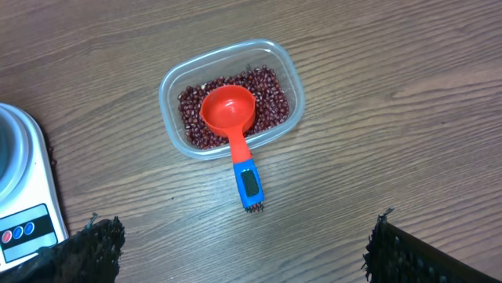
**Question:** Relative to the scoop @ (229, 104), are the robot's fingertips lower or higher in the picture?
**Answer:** lower

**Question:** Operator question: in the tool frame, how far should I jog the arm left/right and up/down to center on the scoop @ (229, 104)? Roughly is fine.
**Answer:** left: 3 centimetres; down: 2 centimetres

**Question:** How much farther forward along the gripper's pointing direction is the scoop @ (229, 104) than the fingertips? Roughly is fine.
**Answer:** 24 centimetres

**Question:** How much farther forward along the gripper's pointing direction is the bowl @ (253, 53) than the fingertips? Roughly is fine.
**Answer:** 25 centimetres

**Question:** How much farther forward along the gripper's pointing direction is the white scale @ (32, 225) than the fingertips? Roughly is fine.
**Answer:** 17 centimetres

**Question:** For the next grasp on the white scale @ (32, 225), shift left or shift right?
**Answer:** left

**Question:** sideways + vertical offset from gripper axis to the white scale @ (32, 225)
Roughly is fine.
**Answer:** left: 27 centimetres; down: 16 centimetres

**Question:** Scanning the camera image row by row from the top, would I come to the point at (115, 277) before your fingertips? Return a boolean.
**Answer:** false

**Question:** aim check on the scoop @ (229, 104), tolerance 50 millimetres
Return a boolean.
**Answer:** true

